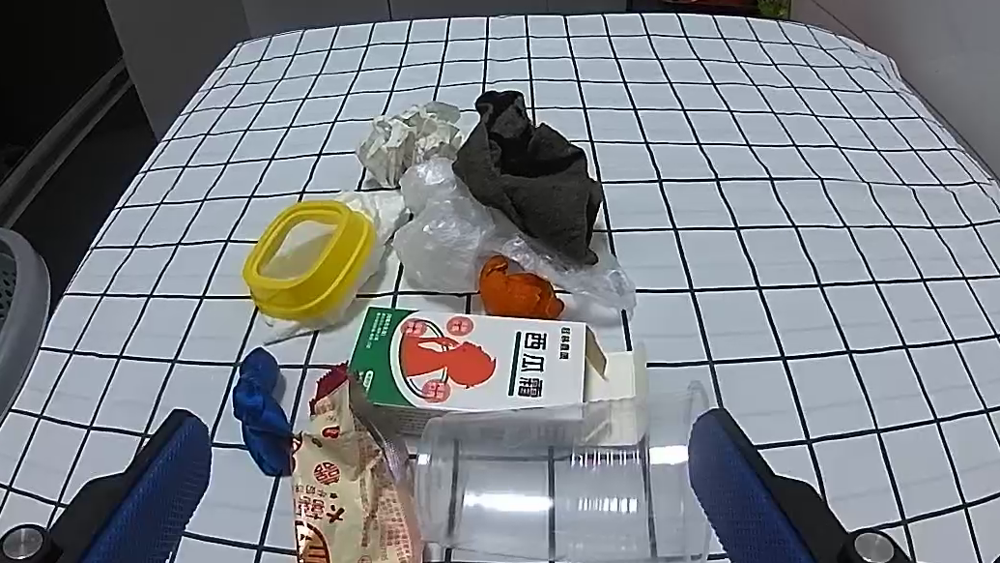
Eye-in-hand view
Of the dark cloth at (519, 166) and the snack wrapper at (357, 533), the one with the larger depth is the dark cloth.
The longest measurement of the dark cloth at (519, 166) is around 7.7 cm.
